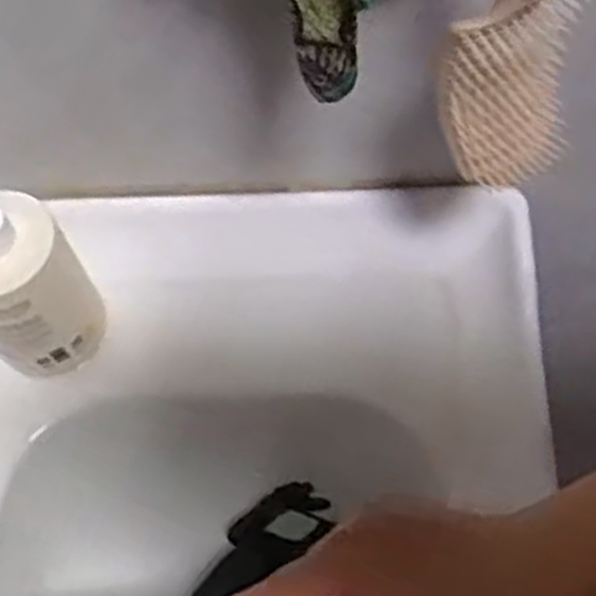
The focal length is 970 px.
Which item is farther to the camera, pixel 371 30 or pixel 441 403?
pixel 441 403

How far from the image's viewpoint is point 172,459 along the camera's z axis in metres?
0.731

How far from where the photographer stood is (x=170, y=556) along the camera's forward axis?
735 millimetres

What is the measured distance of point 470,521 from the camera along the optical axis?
44.2 centimetres

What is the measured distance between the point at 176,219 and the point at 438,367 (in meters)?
0.217

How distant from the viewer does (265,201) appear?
0.709 meters

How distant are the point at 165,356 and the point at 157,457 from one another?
82 mm

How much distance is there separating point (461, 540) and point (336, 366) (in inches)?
10.65

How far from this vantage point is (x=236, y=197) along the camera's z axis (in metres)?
0.711

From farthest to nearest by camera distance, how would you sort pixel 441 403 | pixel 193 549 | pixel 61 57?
pixel 193 549 → pixel 441 403 → pixel 61 57

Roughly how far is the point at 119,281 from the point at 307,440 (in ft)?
0.580

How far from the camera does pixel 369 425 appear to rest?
682 mm

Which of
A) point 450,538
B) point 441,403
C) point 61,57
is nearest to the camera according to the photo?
point 450,538

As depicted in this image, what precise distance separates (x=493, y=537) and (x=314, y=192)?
33.5 centimetres

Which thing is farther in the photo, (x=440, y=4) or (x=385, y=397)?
(x=385, y=397)

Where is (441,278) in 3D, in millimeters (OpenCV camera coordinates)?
(103, -14, 688)

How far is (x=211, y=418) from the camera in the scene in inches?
27.86

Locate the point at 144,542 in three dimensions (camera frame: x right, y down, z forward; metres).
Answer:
(-0.110, 0.175, 0.733)

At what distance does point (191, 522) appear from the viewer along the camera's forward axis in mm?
738

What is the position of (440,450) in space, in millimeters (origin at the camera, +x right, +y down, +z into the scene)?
(97, 102, 666)

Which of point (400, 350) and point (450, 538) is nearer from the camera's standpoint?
point (450, 538)

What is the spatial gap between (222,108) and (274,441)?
0.797 ft

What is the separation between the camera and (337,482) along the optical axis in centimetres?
71.7
